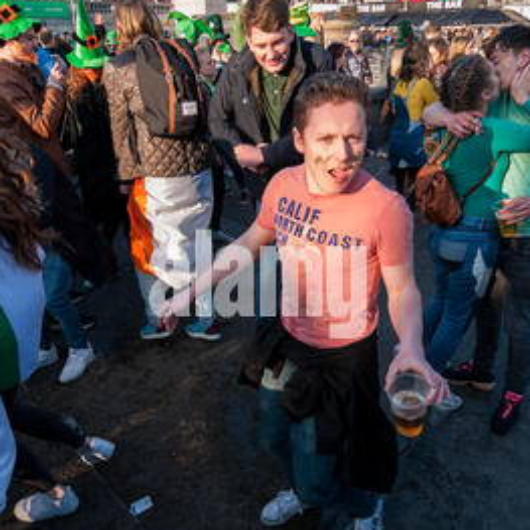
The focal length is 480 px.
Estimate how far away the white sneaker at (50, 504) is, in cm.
248.6
